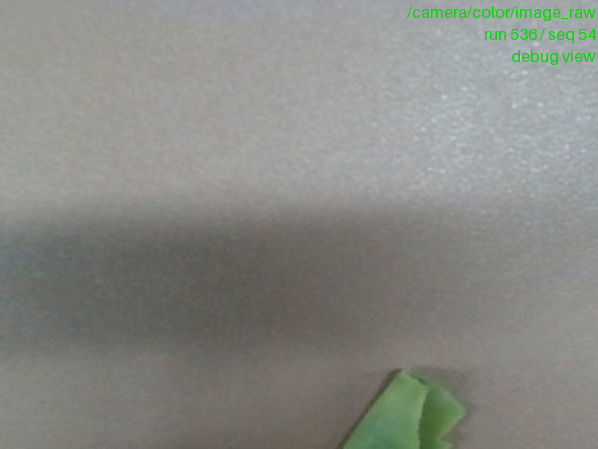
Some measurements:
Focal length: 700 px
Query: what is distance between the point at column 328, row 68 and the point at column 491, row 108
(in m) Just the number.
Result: 0.035
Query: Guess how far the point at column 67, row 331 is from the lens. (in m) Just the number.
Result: 0.155
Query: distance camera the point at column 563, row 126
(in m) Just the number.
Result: 0.142
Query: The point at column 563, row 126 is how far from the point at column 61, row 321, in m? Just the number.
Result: 0.115
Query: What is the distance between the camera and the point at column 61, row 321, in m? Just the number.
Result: 0.155
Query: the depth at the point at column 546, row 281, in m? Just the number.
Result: 0.144
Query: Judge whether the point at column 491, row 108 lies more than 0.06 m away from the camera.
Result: yes
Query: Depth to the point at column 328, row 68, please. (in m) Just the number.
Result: 0.146
